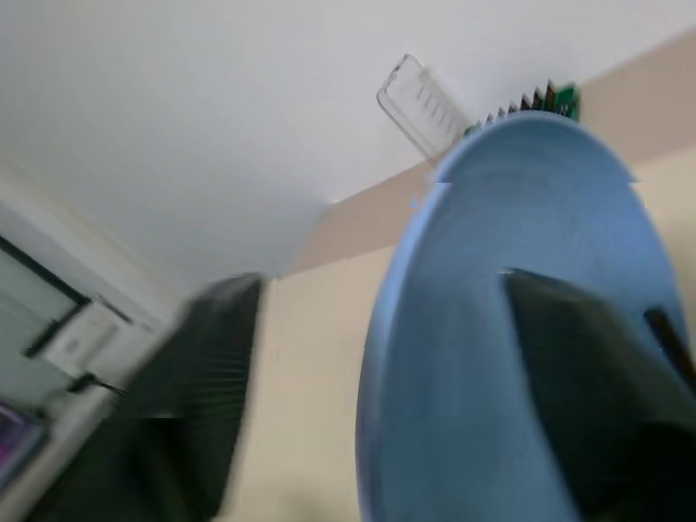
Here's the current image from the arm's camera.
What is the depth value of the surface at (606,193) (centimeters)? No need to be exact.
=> 18 centimeters
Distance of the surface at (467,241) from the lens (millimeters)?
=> 127 millimeters
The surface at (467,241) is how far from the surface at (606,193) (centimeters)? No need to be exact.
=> 9 centimeters
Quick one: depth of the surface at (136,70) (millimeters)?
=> 797 millimeters
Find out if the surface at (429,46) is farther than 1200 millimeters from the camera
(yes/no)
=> No
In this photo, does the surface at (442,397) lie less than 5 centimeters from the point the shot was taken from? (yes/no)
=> No
